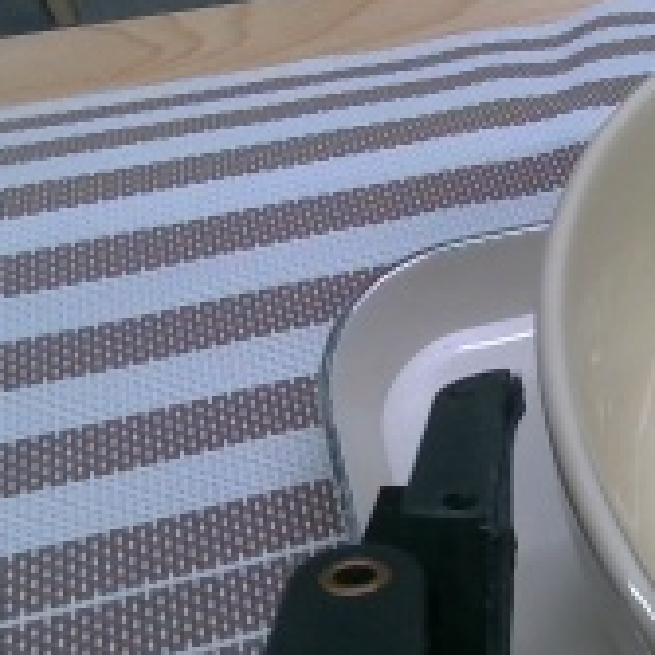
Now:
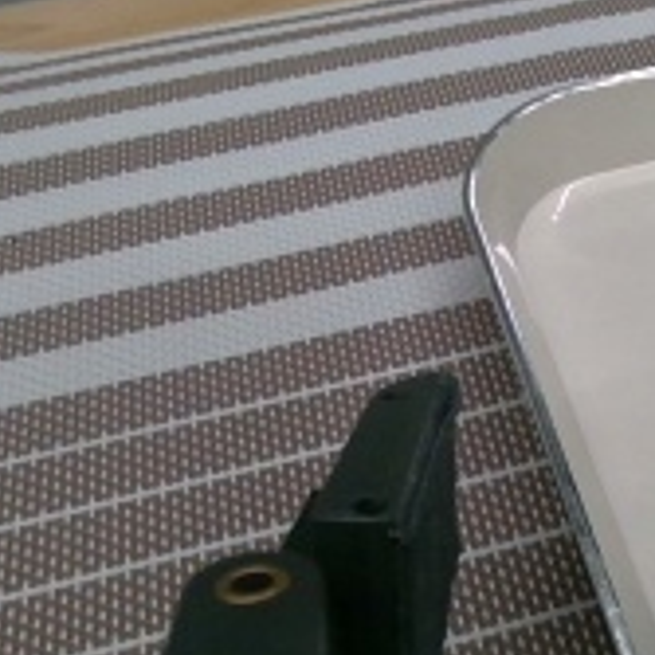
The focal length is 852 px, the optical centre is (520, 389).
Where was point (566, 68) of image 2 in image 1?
[456, 186]
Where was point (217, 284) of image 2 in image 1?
[67, 445]
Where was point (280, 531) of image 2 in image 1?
out of view
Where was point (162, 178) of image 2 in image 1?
[12, 310]
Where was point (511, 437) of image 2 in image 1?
hidden
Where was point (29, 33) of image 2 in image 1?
out of view
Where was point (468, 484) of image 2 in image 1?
out of view
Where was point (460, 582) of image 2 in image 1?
out of view
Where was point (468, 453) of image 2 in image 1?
out of view
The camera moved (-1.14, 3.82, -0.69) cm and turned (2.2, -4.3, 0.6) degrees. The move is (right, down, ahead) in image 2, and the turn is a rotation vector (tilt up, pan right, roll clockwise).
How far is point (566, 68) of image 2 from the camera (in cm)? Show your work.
Match in image 1: (456, 186)
Lens distortion: small
Without the rotation = (456, 186) rotated by (-2.2, 4.3, -0.6) degrees = (518, 221)
Parallax in y = 221 - 68 = 153 px
Pixels from centre = 221 - 389 = -168 px
Depth = (focal length * move down - pixels from centre * move ahead) / parallax = (852 * 3.82 - (-168) * (-0.69)) / 153 = (3254.64 - 115.92) / 153 = 3138.72 / 153 = 20.5 cm
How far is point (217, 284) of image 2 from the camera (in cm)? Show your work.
Match in image 1: (67, 445)
Lens distortion: small
Without the rotation = (67, 445) rotated by (-2.2, 4.3, -0.6) degrees = (145, 480)
Parallax in y = 480 - 284 = 196 px
Pixels from centre = 480 - 389 = 91 px
Depth = (focal length * move down - pixels from centre * move ahead) / parallax = (852 * 3.82 - 91 * (-0.69)) / 196 = (3254.64 - (-62.79)) / 196 = 3317.43 / 196 = 16.9 cm
